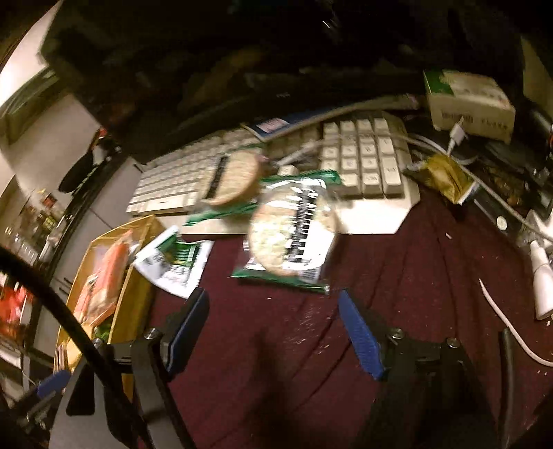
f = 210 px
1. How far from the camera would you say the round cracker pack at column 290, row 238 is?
about 6.2 inches
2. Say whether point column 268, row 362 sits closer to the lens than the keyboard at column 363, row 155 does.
yes
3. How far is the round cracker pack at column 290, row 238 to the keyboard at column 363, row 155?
about 4.0 inches
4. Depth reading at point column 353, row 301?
about 3.9 inches
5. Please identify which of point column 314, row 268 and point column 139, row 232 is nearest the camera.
point column 314, row 268
